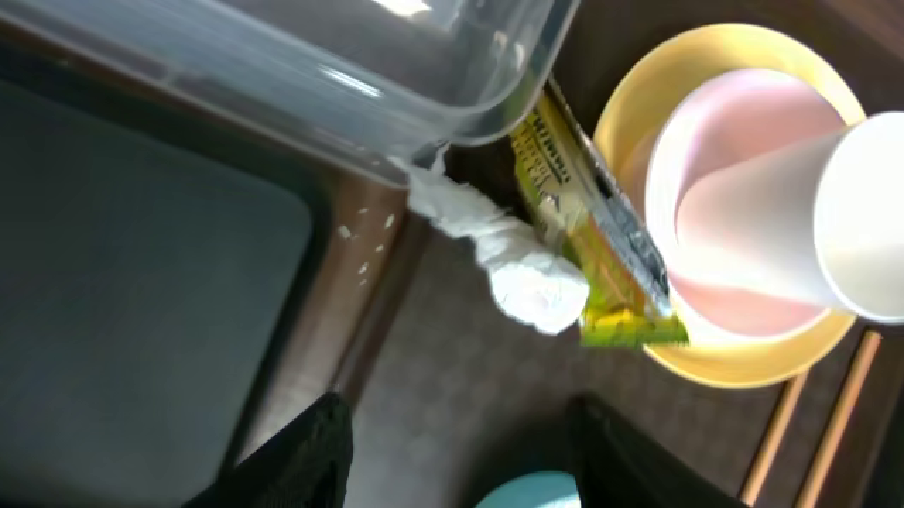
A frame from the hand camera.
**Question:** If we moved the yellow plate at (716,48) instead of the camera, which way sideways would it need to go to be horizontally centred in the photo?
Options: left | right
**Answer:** left

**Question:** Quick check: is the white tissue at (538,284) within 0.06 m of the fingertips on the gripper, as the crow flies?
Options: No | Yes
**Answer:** No

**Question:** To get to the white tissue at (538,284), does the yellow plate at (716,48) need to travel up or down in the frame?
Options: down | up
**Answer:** down

